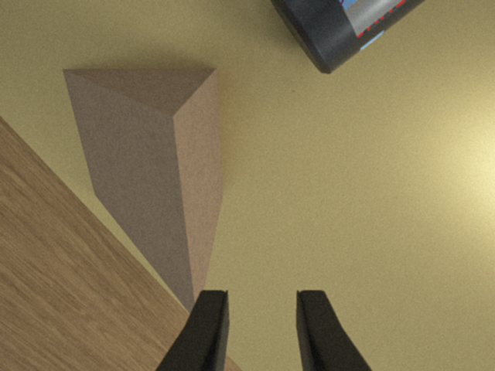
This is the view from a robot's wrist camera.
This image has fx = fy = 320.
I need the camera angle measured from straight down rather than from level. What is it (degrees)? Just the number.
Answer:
27
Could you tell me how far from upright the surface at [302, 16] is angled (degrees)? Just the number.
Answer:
74
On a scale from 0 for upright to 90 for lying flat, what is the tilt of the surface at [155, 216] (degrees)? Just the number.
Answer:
41
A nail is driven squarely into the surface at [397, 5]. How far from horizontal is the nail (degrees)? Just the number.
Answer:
52
